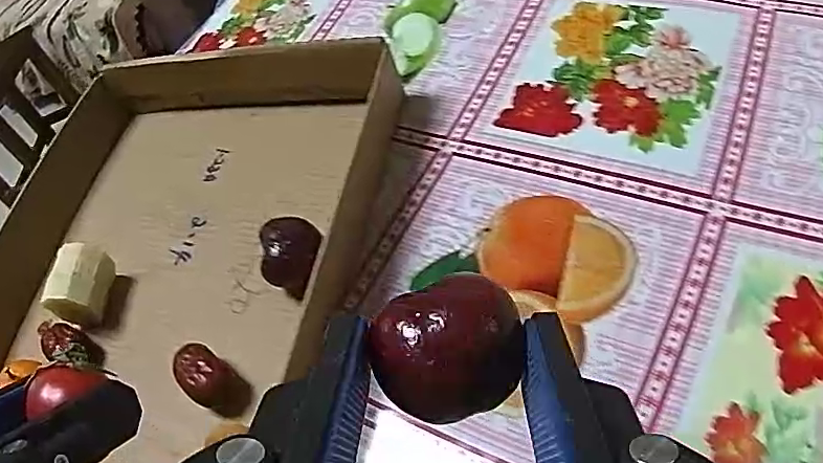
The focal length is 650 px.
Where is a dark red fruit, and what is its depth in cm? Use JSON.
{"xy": [449, 349], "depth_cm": 11.0}
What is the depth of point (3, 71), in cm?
145.0
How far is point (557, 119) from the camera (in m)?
0.28
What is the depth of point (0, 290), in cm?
28.8
